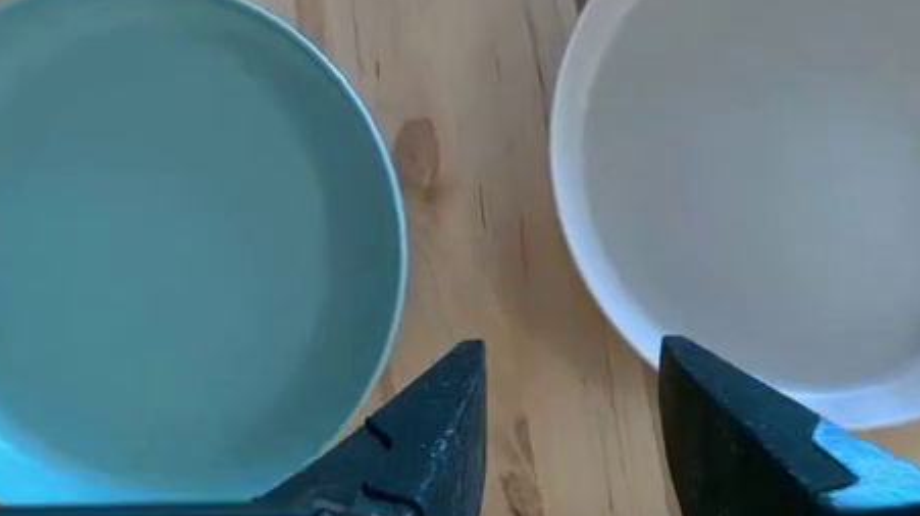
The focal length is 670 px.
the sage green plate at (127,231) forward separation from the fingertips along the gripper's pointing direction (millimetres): 127
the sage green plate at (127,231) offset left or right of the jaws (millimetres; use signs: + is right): -149
